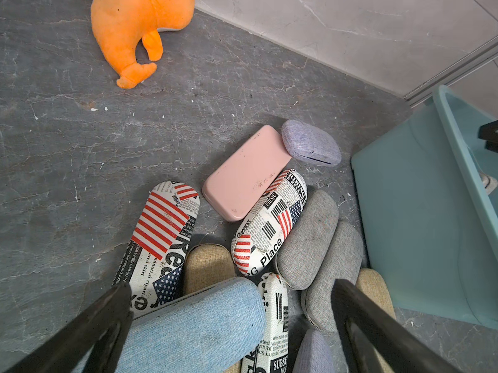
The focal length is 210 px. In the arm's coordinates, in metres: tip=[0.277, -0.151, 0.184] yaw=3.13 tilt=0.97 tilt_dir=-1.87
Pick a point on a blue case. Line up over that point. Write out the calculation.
Blue case: pixel (193, 329)
Where the gripper would land: (177, 289)
Gap right in the picture ≈ 0.007 m
Gap up in the picture ≈ -0.027 m
Picture right, in the arm's axes = (cos(yaw), sin(yaw)) = (cos(3.13), sin(3.13)) = (-1.000, 0.012)
Picture up, in the arm's axes = (-sin(yaw), cos(yaw)) = (-0.012, -1.000)
Move = gap right × picture right + gap up × picture up = 0.007 × (-1.000, 0.012) + (-0.027) × (-0.012, -1.000) = (-0.007, 0.027) m
Goal = tip + move = (0.277, -0.151) + (-0.007, 0.027) = (0.270, -0.124) m
Length of the move = √((-0.007)² + 0.027²) = 0.028 m
Already lined up (within 0.02 m)? 0.028 ≥ 0.02, so no
